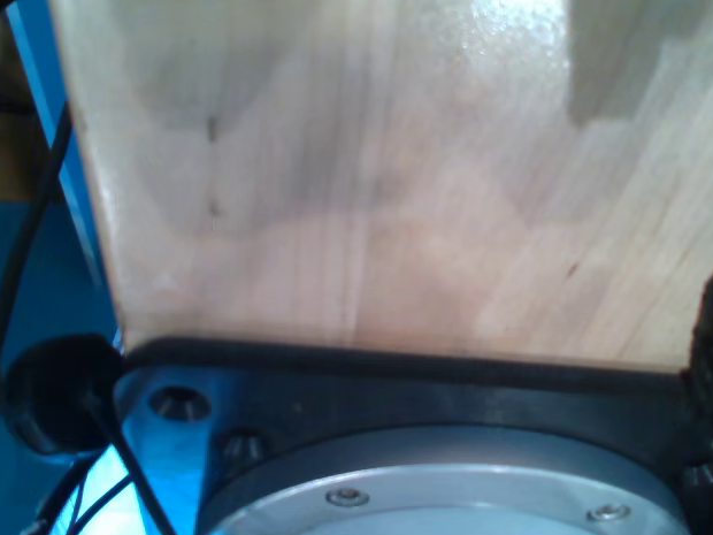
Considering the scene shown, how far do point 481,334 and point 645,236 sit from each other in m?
0.033

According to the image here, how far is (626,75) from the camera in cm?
9.2

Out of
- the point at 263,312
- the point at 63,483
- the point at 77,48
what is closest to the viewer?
the point at 77,48

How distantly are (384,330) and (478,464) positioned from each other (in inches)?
1.21

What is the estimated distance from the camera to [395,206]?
0.108 metres

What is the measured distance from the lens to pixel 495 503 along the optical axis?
0.460 ft

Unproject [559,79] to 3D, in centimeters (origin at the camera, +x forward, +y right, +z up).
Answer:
(9.2, 2.7, 2.5)

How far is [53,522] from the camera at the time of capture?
20.5 centimetres

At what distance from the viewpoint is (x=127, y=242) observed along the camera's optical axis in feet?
0.373

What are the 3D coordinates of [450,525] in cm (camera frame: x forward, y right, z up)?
(13.6, 1.8, -5.0)

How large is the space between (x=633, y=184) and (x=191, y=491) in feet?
0.376

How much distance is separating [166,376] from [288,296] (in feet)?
0.096

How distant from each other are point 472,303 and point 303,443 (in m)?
0.045

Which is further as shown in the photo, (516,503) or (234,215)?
(516,503)

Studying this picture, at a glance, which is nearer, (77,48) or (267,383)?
(77,48)

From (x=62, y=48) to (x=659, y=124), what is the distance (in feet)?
0.263

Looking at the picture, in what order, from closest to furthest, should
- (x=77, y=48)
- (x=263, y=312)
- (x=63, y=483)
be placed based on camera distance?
1. (x=77, y=48)
2. (x=263, y=312)
3. (x=63, y=483)

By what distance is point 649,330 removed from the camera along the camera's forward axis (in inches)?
5.04

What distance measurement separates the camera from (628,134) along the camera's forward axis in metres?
0.098

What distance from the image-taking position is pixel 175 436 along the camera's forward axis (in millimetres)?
144

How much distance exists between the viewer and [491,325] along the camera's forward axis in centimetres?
12.7

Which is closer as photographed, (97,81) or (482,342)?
(97,81)

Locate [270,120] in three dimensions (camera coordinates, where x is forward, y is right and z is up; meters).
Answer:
(0.097, -0.012, 0.020)
